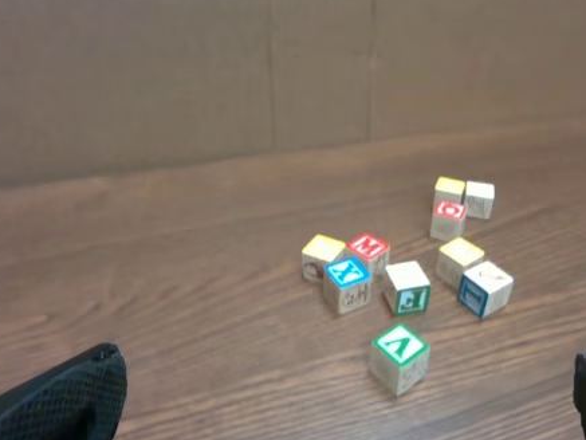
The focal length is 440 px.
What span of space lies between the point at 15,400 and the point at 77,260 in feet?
1.326

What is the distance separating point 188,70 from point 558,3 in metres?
0.574

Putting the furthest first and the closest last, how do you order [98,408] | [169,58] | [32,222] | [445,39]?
1. [445,39]
2. [169,58]
3. [32,222]
4. [98,408]

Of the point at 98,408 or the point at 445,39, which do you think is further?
the point at 445,39

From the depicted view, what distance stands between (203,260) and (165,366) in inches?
4.86

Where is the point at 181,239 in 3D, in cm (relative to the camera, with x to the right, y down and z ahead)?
(-11.2, 2.0, 46.1)

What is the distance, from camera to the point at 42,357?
0.342 m

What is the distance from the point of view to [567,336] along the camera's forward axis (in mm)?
323

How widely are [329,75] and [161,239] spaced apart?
320mm

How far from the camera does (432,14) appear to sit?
23.46 inches

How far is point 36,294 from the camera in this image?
402 mm

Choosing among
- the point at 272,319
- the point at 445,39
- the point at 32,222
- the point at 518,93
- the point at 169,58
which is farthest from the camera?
the point at 518,93

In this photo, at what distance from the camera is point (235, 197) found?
530 millimetres

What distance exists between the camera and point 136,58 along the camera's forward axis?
54.2 centimetres

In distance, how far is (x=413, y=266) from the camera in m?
0.359

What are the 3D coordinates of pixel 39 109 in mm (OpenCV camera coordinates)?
(-296, -131, 547)

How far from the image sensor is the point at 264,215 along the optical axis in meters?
0.495

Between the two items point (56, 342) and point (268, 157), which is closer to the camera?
point (56, 342)

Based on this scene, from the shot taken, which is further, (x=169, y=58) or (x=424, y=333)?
(x=169, y=58)

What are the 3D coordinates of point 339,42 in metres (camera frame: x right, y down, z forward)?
(0.064, -0.242, 0.586)

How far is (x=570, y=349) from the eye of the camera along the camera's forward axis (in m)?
0.312

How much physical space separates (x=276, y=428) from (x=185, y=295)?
0.152 metres

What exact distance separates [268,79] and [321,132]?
10.9 cm
